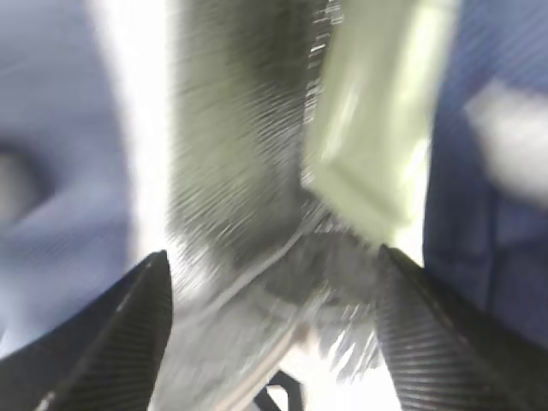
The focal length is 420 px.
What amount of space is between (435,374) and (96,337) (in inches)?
2.50

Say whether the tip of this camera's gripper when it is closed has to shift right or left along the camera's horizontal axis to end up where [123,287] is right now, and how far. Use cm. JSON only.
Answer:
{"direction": "left", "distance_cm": 3.3}

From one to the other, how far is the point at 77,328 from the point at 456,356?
0.225 ft

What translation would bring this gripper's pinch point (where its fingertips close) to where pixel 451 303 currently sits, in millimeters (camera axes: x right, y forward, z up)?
(38, -33, 2)

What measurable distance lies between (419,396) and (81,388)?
6.6 centimetres

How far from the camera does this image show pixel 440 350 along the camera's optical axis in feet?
0.257

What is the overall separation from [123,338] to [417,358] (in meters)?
0.061

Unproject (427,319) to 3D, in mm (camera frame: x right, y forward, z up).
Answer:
(30, 85, -26)

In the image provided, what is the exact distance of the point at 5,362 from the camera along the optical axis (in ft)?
0.223

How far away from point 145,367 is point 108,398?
22 millimetres

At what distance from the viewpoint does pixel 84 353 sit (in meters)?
0.071

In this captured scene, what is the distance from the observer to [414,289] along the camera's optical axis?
93 millimetres

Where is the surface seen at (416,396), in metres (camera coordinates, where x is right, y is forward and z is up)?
(0.030, 0.091, -0.044)

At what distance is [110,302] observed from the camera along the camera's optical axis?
3.49 inches

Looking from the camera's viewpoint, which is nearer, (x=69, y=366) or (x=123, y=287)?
(x=69, y=366)

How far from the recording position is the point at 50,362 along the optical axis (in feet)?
0.224

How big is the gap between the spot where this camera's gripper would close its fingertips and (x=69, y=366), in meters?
0.063

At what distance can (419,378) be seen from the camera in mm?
89

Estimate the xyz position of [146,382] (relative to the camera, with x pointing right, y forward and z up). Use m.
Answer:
(-0.030, 0.099, -0.045)

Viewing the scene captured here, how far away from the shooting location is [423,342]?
8.7 cm

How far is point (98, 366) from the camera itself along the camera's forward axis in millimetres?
72
